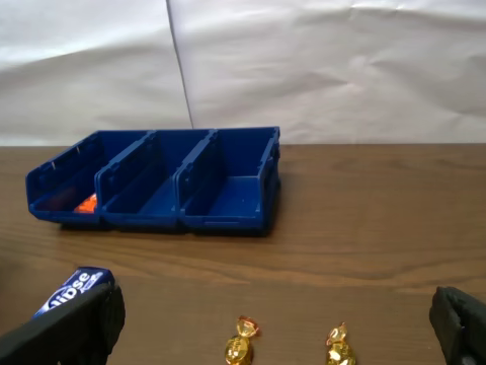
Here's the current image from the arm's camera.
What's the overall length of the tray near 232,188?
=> 30.9 centimetres.
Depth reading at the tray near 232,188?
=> I'd say 49.1 centimetres.
